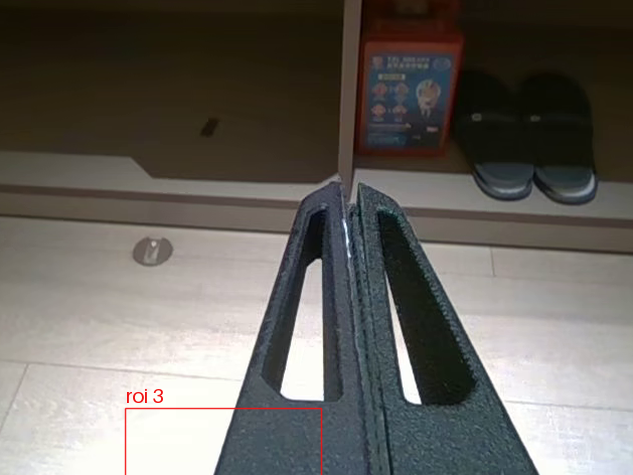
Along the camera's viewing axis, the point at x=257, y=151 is 100 cm out.
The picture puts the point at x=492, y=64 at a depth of 115 cm.
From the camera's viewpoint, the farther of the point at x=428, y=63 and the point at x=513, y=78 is the point at x=513, y=78.
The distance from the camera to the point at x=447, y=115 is 94 cm.
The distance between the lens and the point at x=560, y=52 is 118 cm.
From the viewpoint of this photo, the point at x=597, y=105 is 108 cm away.
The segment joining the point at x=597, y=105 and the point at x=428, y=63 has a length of 37 cm.
